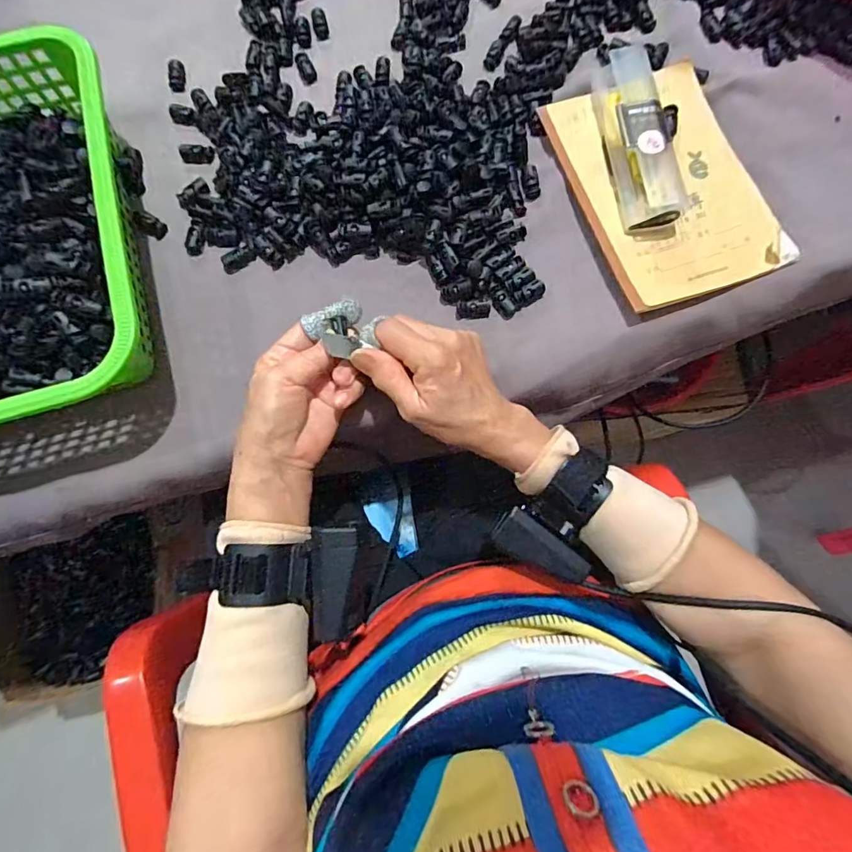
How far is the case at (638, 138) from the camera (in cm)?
39.8
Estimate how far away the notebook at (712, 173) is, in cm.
40.6
